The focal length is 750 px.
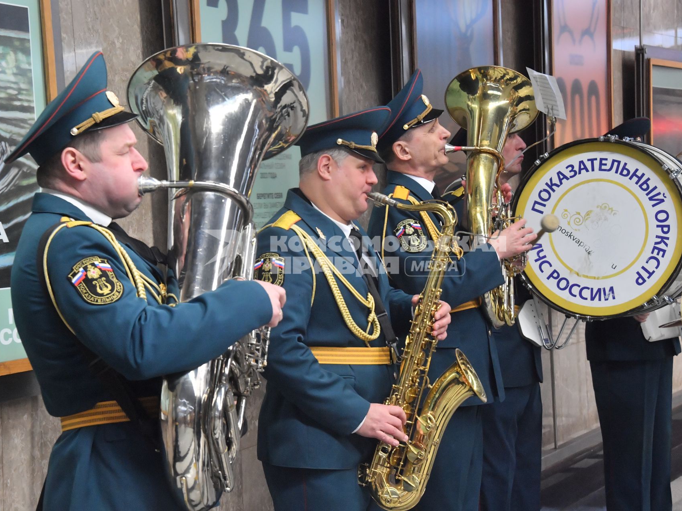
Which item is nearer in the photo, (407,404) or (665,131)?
(407,404)

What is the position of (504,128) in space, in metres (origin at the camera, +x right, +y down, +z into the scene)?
(0.65, -0.50, 2.96)

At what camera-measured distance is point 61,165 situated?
4.92 feet

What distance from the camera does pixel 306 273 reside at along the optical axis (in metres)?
2.04

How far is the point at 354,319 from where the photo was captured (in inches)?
82.2

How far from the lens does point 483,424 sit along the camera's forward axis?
10.2 ft

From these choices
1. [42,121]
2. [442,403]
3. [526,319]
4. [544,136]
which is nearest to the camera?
[42,121]

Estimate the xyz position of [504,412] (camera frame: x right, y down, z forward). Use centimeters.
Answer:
(68, 65, 311)

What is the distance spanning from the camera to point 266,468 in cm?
210

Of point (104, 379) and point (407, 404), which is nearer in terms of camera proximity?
point (104, 379)

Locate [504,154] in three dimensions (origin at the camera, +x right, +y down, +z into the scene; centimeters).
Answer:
(72, -44, 329)

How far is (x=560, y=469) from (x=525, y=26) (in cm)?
268

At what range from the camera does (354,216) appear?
2242 mm

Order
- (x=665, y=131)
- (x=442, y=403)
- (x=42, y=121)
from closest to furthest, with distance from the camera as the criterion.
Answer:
(x=42, y=121) < (x=442, y=403) < (x=665, y=131)

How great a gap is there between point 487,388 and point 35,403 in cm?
149

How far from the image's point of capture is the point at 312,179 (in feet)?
7.27

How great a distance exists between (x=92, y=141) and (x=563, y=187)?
206 cm

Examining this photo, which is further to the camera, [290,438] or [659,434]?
[659,434]

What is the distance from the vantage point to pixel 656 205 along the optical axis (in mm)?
2810

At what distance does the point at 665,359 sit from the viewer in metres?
3.19

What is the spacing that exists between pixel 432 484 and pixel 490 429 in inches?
27.2

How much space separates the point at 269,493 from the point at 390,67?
2019mm

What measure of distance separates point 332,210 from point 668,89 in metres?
4.41
